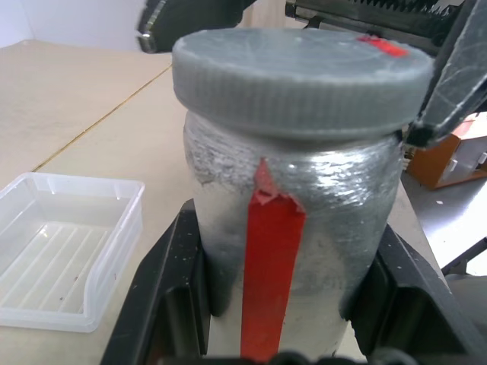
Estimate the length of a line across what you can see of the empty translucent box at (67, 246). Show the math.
Physical size ≈ 11.3 cm
Endpoints: (61, 331), (73, 175)
Apparent size = √((73 − 61)² + (331 − 175)²) = 156 px
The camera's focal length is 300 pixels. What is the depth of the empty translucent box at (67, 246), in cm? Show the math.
Distance from the camera = focal length × physical size / apparent size = 300 × 11.3 / 156 = 21.7 cm
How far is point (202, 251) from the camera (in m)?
0.069
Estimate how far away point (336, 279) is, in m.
0.061
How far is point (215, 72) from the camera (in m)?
0.052
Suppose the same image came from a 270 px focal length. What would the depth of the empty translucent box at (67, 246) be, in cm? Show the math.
Distance from the camera = focal length × physical size / apparent size = 270 × 11.3 / 156 = 19.6 cm
